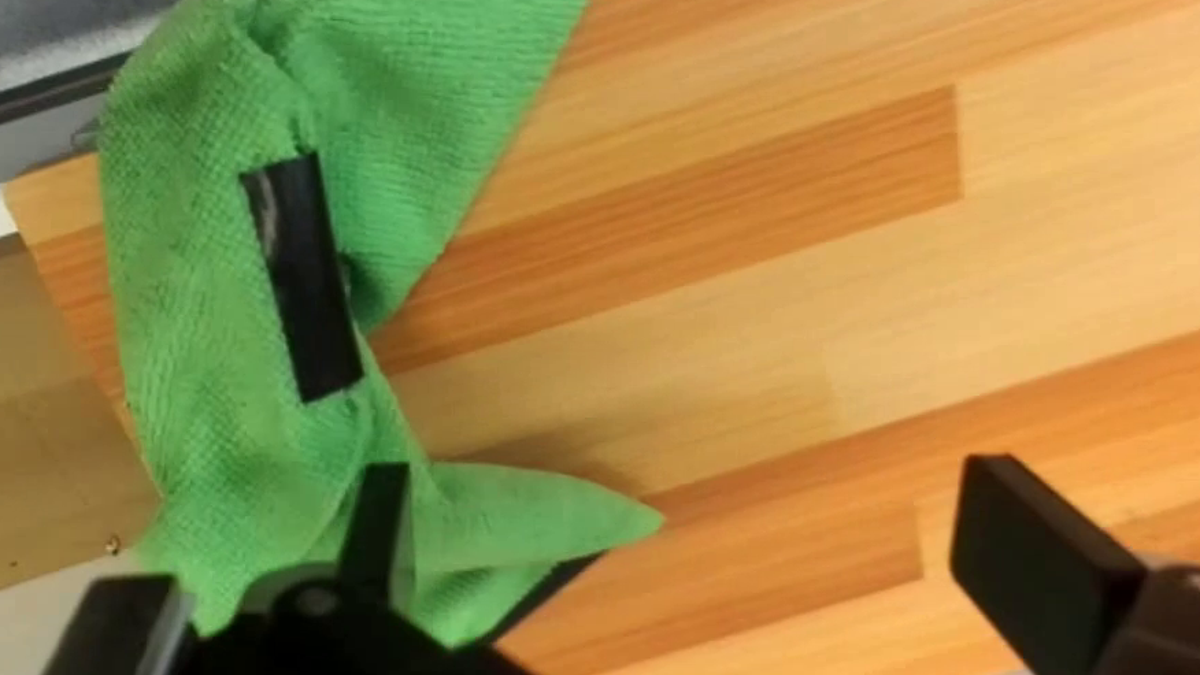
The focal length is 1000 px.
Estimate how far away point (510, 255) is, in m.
0.251
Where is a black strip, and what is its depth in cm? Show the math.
Location: (284, 188)
Edges: (277, 163), (339, 390)
Size in the image = √((339 - 277)² + (390 - 163)²) = 235 px
Physical size ≈ 5.1 cm
Distance = focal length · physical size / size in the image = 1000 · 5.1 / 235 = 21.7 cm
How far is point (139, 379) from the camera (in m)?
0.222
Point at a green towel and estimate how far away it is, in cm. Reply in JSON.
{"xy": [358, 51], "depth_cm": 21.2}
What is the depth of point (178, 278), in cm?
21.2
